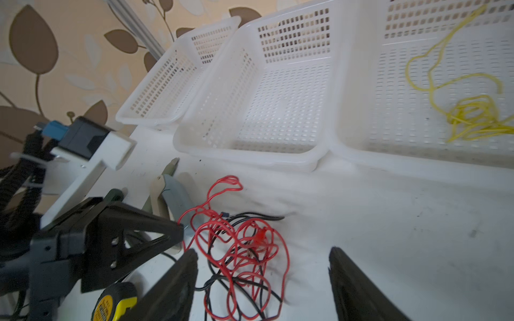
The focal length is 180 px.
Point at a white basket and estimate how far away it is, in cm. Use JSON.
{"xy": [156, 105], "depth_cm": 53.2}
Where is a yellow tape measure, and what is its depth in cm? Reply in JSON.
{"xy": [118, 297], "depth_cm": 27.7}
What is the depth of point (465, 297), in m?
0.173
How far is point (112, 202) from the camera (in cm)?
19.2
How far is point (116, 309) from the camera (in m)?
0.269
